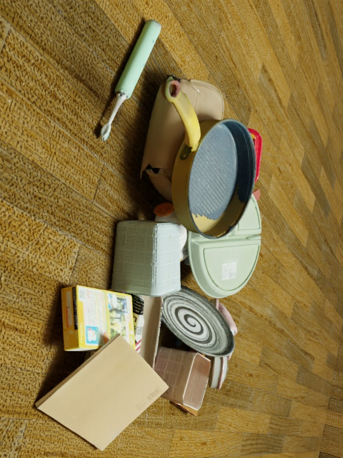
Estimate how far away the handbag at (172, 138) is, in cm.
97.7
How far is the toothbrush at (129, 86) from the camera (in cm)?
87.8
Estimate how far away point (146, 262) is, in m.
0.89
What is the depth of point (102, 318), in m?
0.83
